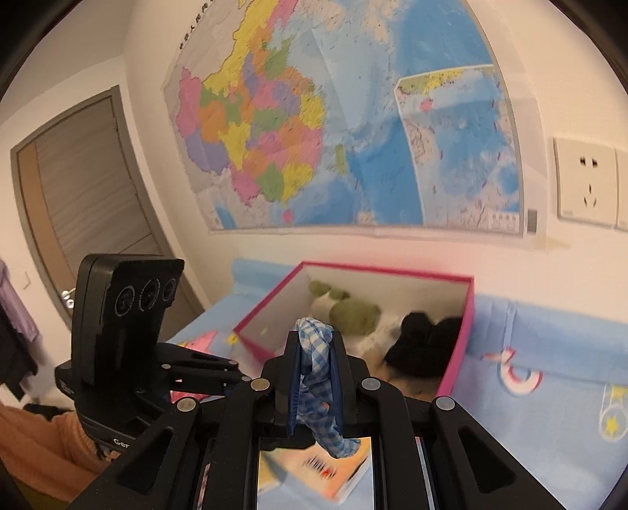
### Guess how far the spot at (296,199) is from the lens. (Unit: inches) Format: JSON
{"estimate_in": 16.9}

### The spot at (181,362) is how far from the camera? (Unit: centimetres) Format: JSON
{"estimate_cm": 14.7}

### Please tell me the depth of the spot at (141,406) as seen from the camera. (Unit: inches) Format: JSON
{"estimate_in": 3.5}

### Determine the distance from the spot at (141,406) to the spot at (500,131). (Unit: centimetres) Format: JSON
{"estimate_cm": 36.0}

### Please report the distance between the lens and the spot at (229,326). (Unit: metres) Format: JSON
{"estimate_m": 0.520}

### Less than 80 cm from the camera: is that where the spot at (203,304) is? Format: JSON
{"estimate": false}

